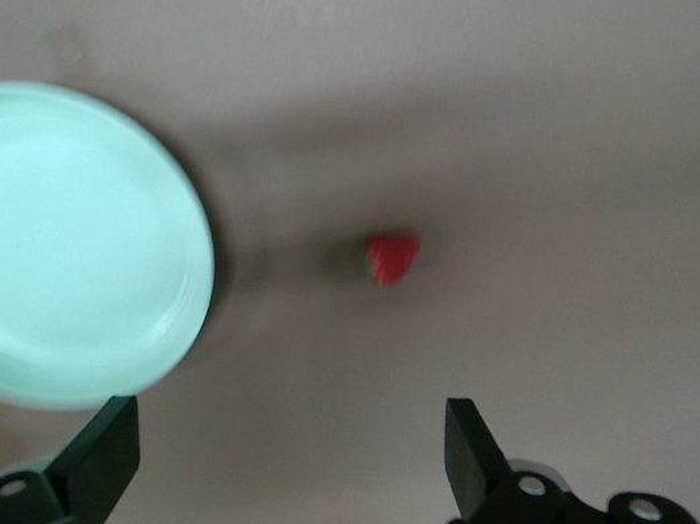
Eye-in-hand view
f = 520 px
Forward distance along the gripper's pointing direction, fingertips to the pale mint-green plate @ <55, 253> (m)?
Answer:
About 0.156 m.
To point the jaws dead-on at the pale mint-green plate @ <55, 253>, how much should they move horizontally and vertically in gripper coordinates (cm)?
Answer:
Left 15.6 cm / up 2.3 cm.
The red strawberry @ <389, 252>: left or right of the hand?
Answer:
Right.
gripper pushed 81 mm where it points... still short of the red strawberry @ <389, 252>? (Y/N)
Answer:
Y.
